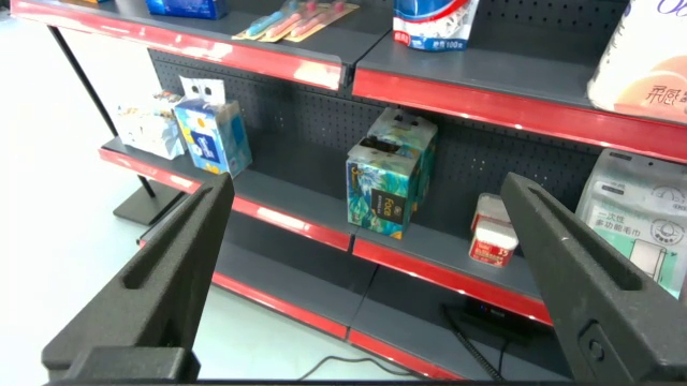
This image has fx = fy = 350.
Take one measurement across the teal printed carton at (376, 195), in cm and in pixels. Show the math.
Actual span ≈ 19.8 cm
Edges: (369, 228), (388, 143)
Apparent span = √((388 - 369)² + (228 - 143)²) = 87 px
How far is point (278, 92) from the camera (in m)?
0.980
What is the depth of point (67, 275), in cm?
133.3
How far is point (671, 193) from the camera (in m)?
0.670
